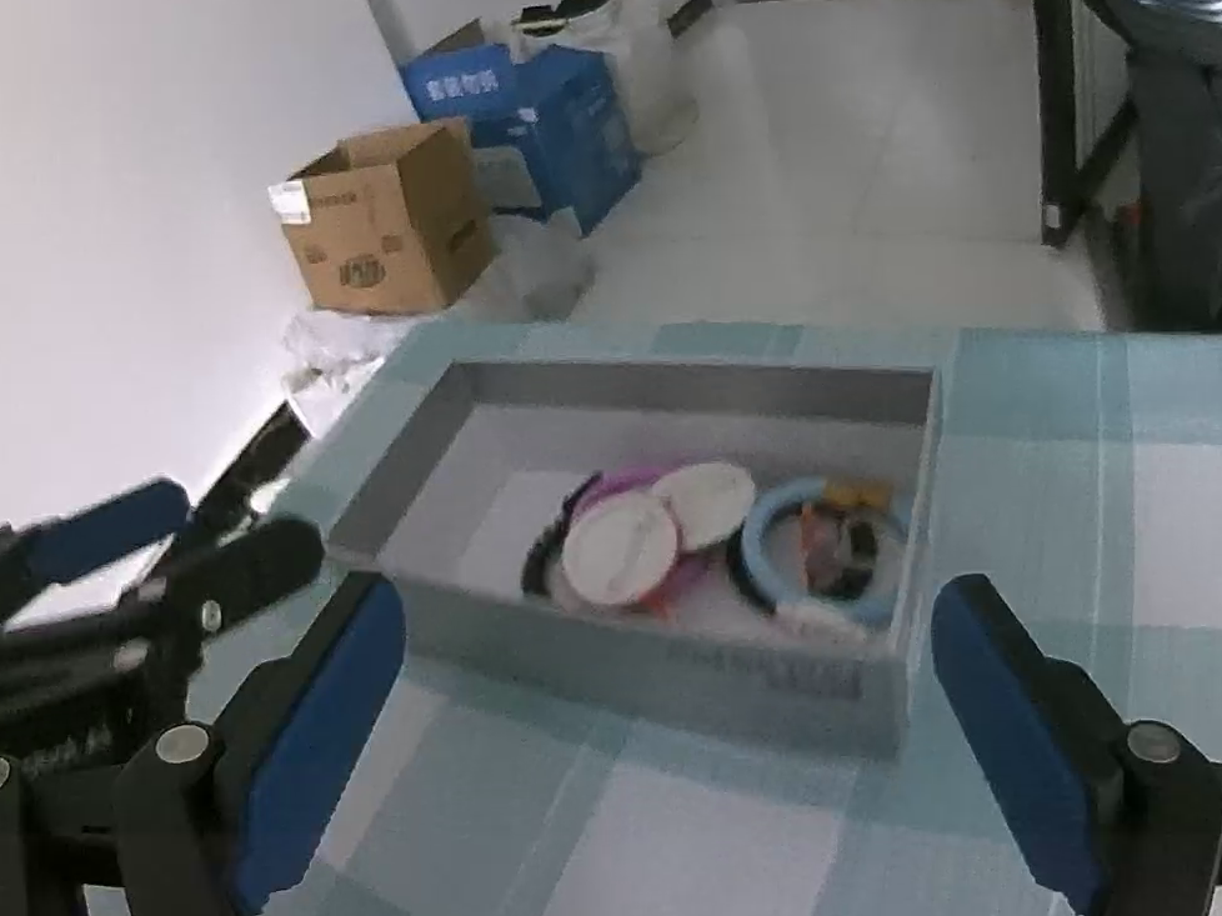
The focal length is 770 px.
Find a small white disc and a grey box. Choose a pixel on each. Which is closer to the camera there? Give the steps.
Small white disc: at (620, 550), depth ~ 24.3 cm
Grey box: at (474, 476), depth ~ 29.7 cm
Depths: 24.3 < 29.7
Closer to the camera: small white disc
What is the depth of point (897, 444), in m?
0.237
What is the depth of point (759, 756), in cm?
20.0
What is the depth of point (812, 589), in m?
0.232
